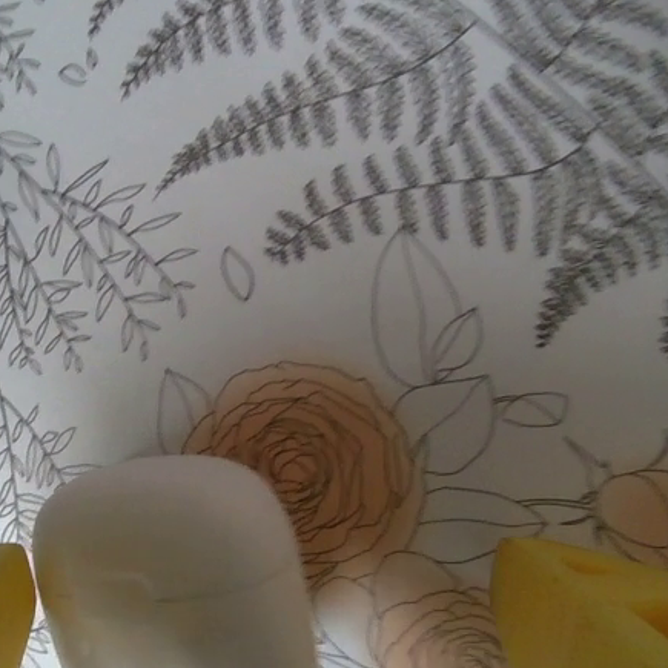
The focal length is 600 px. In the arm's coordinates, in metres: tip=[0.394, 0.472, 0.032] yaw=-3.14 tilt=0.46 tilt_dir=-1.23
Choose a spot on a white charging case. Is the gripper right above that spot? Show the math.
White charging case: at (174, 578)
Going straight down, the gripper lands at: (262, 568)
Offset right in the picture ~ -0.011 m
Offset up in the picture ~ 0.001 m
Picture right, in the arm's axes = (cos(yaw), sin(yaw)) = (cos(-3.14), sin(-3.14)) = (-1.000, -0.002)
Picture up, in the arm's axes = (-sin(yaw), cos(yaw)) = (0.002, -1.000)
Move = offset right * picture right + offset up * picture up = -0.011 * (-1.000, -0.002) + 0.001 * (0.002, -1.000) = (0.011, -0.001) m
Target = tip + move = (0.394, 0.472) + (0.011, -0.001) = (0.405, 0.471) m
Distance to move = sqrt(0.011**2 + (-0.001)**2) = 0.011 m
Lined up (within 0.02 m)? 0.011 < 0.02, so yes
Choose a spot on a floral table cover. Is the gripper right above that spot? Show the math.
Floral table cover: at (264, 172)
Going straight down, the gripper lands at: (262, 568)
Offset right in the picture ~ 0.000 m
Offset up in the picture ~ 0.063 m
Picture right, in the arm's axes = (cos(yaw), sin(yaw)) = (cos(-3.14), sin(-3.14)) = (-1.000, -0.002)
Picture up, in the arm's axes = (-sin(yaw), cos(yaw)) = (0.002, -1.000)
Move = offset right * picture right + offset up * picture up = 0.000 * (-1.000, -0.002) + 0.063 * (0.002, -1.000) = (0.000, -0.063) m
Target = tip + move = (0.394, 0.472) + (0.000, -0.063) = (0.394, 0.409) m
Distance to move = sqrt(0.000**2 + (-0.063)**2) = 0.063 m
Lined up (within 0.02 m)? 0.063 >= 0.02, so no
